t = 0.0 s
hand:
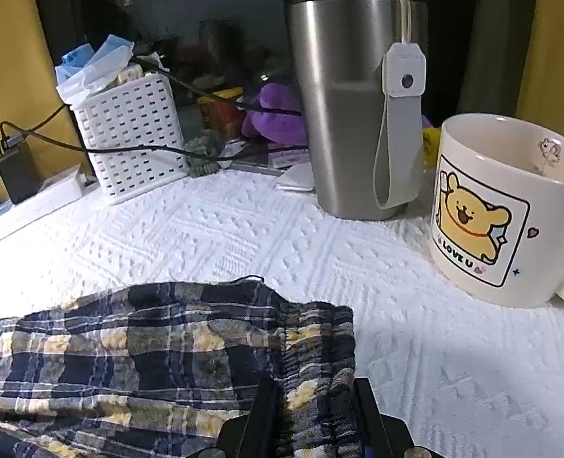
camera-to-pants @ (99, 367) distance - 6 in
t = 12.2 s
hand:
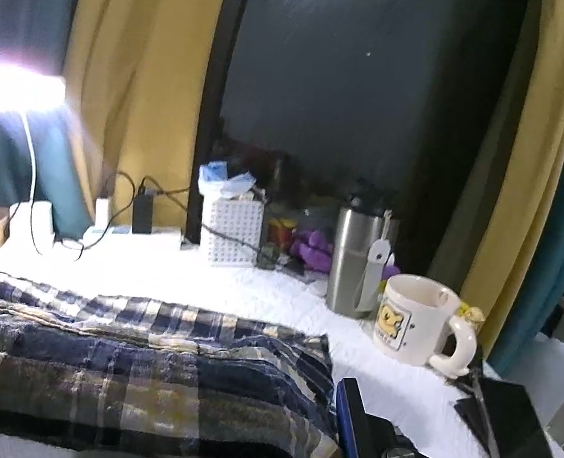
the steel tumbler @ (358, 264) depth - 18 in
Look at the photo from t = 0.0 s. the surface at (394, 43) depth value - 6 in
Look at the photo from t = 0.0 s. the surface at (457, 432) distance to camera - 4 in
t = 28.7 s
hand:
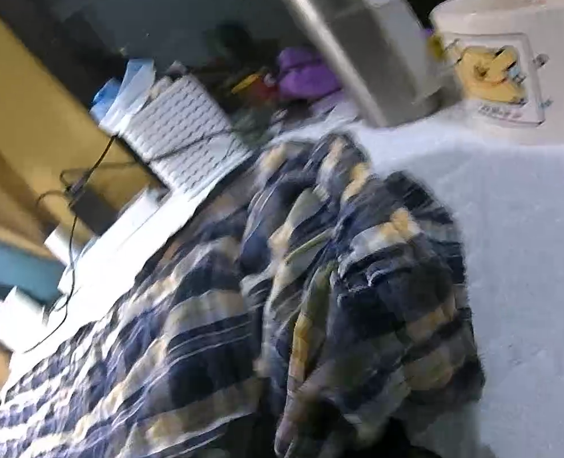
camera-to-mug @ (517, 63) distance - 5 in
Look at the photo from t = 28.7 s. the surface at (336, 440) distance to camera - 3 in
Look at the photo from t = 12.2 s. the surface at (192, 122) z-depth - 23 in
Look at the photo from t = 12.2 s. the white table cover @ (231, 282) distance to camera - 21 in
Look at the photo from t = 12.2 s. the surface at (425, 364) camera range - 15 in
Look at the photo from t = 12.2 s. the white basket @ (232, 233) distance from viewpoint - 23 in
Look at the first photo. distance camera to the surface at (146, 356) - 6 in
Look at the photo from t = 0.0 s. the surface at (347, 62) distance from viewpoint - 7 in
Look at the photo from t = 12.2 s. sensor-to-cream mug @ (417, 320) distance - 14 in
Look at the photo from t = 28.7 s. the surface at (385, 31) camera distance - 7 in
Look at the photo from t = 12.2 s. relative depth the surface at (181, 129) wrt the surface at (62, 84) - 7 in
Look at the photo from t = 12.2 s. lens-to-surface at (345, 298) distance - 19 in
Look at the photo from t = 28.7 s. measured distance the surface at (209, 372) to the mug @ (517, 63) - 8 in
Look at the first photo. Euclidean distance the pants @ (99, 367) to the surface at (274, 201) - 7 in
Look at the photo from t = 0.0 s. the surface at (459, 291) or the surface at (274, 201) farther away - the surface at (274, 201)
